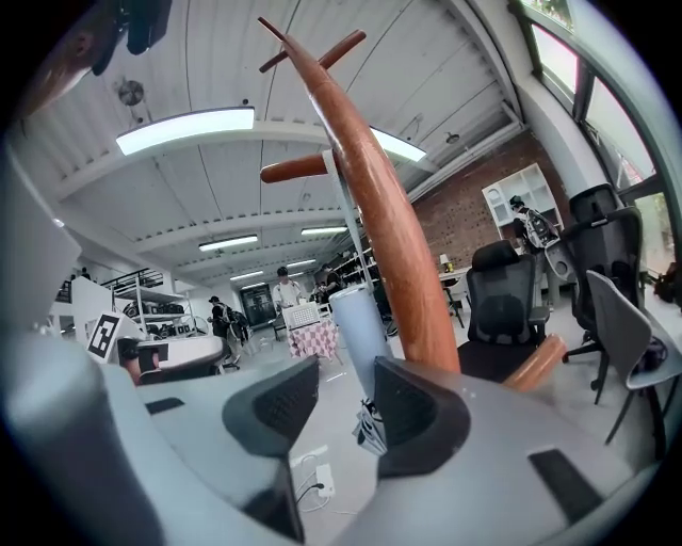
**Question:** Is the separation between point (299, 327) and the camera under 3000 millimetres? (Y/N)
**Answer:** Y

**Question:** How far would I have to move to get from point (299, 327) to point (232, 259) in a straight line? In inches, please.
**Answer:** ~154.6 inches

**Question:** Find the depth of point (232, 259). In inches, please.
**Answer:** ~170.4 inches

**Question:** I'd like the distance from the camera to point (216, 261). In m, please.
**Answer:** ~4.054 metres

